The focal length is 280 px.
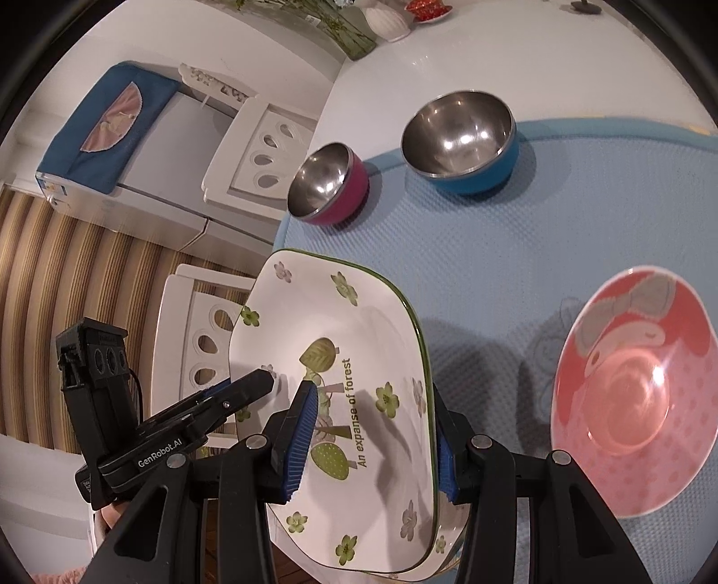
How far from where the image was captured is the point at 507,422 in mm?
161

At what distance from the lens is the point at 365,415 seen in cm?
13.6

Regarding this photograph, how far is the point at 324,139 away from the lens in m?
0.429

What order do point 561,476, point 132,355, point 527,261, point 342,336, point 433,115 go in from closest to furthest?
point 561,476 < point 342,336 < point 527,261 < point 433,115 < point 132,355

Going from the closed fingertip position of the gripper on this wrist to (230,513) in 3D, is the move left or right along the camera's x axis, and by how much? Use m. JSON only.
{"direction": "left", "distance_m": 0.031}

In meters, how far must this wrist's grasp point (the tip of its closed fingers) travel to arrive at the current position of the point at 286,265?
0.082

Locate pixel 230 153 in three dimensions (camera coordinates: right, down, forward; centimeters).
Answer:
(-25.8, -32.1, 43.8)

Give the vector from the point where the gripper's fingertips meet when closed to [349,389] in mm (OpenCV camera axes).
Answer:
(-7, 2, 16)

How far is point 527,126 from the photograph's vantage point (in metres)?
0.180

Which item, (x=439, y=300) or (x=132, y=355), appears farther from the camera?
(x=132, y=355)

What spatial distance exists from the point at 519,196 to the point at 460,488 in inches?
8.32

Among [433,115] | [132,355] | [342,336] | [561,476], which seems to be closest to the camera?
[561,476]

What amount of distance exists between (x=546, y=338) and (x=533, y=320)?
1.6 cm

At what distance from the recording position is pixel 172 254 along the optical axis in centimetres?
104.2

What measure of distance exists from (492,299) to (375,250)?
0.128m

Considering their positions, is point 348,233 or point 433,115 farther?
point 348,233

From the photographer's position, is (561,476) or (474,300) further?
(474,300)

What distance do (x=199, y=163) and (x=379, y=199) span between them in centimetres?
73.3

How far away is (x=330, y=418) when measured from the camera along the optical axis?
15.6 centimetres

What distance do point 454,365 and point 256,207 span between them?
464mm

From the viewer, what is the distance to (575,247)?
15.0 cm

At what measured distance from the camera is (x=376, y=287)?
0.361ft

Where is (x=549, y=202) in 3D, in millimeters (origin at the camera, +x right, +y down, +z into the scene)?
(144, -87, 166)

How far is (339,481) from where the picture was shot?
14.5 centimetres

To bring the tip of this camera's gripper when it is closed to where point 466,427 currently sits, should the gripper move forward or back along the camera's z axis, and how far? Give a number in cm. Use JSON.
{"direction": "back", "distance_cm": 4.6}

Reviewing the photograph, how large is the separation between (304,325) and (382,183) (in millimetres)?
200

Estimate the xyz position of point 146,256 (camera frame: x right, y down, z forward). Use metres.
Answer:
(-0.962, -0.266, 0.953)
